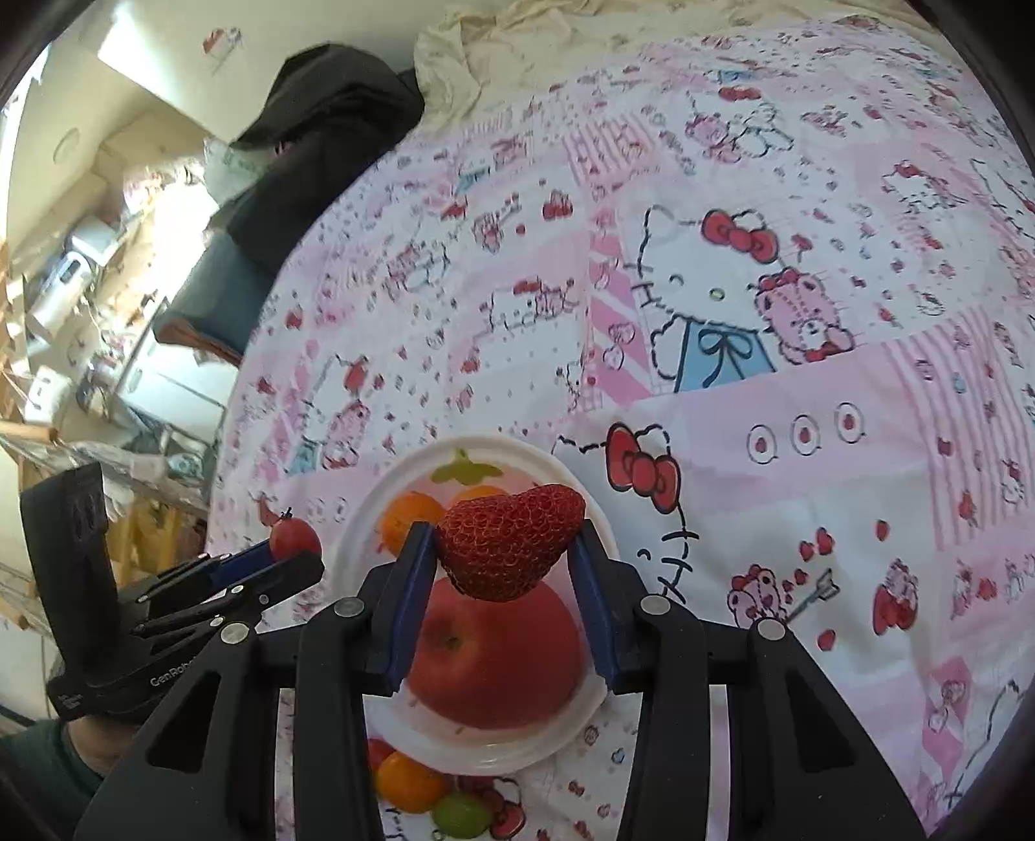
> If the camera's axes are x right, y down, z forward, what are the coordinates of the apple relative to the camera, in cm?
-0.3, 8.7, 13.7
